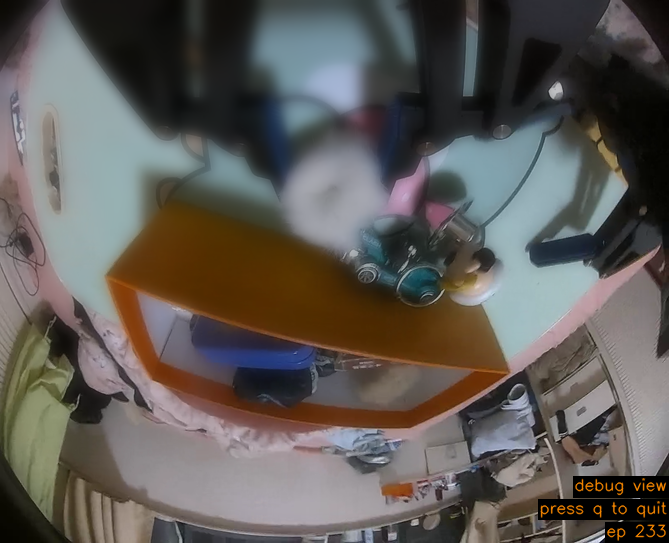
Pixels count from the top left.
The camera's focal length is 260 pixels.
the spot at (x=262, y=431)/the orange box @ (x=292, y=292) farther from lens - the spot at (x=262, y=431)
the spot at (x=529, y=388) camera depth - 1138 millimetres
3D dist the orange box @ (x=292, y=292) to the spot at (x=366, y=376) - 127 millimetres
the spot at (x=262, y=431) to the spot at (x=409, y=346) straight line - 579 millimetres
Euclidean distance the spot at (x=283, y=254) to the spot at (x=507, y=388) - 1618 millimetres
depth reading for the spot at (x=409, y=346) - 115 millimetres
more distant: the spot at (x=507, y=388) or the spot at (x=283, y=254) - the spot at (x=507, y=388)
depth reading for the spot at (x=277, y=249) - 131 millimetres
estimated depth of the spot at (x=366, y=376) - 199 millimetres
